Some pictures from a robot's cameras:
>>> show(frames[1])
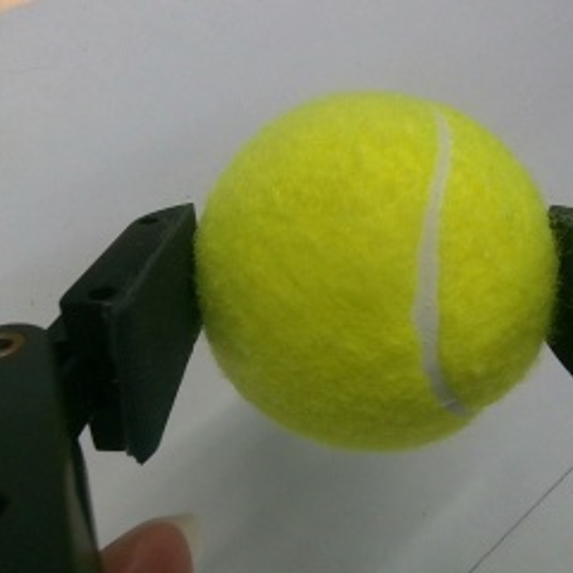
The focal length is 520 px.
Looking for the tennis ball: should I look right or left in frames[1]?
Right
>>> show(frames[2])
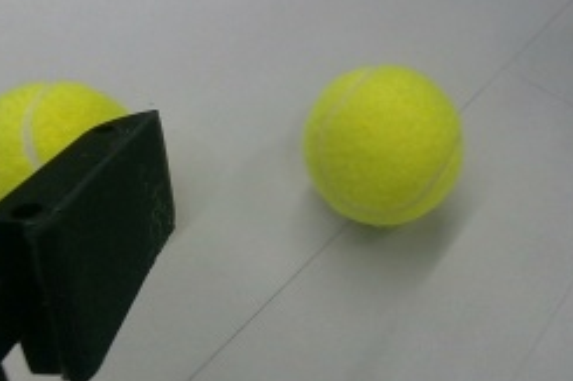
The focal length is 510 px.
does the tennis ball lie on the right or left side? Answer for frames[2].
Right
